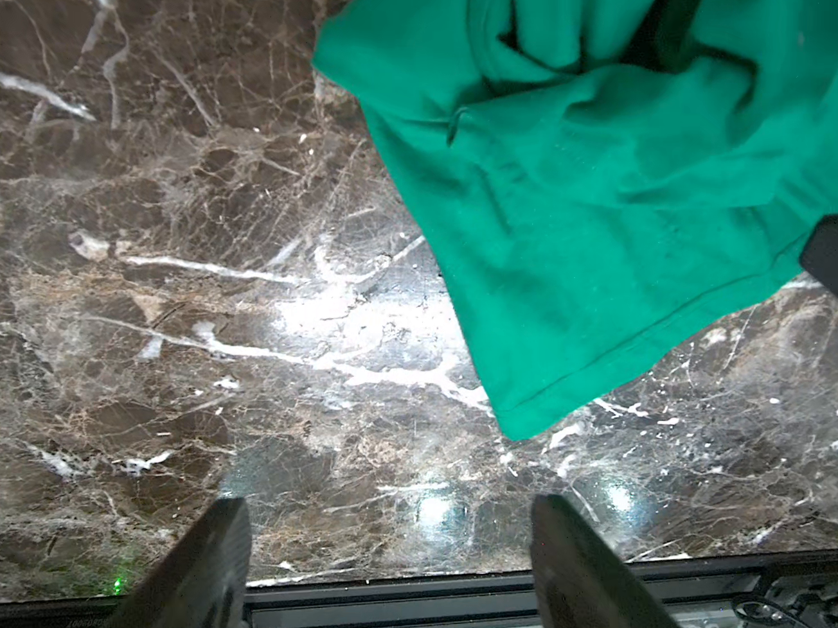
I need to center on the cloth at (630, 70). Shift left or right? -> I'd say right.
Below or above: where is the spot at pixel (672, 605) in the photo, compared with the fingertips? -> In the photo, the spot at pixel (672, 605) is below the fingertips.
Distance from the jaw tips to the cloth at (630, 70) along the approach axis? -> I'd say 104 mm.
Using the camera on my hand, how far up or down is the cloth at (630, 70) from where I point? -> Around 79 mm up, I think.
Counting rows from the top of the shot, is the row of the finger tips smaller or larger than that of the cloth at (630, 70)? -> The row number is larger for the finger tips.
